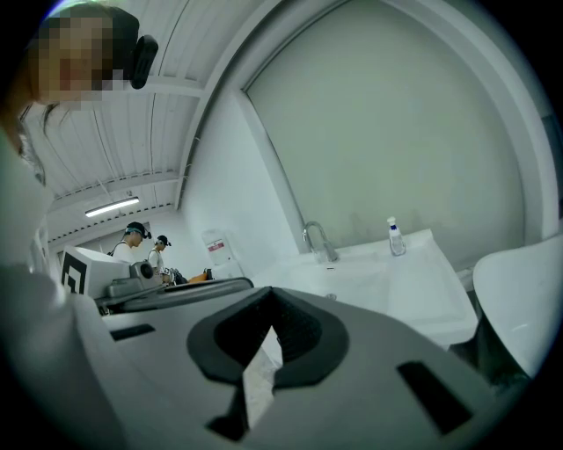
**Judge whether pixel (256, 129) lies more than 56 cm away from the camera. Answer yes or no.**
yes

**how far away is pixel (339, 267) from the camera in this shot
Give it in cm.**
59.8 cm

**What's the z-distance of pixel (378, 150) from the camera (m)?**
0.548 m

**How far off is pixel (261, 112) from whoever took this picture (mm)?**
963 mm

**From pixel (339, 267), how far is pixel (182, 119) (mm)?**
2242 mm

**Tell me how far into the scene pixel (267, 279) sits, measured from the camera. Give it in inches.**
30.8 in

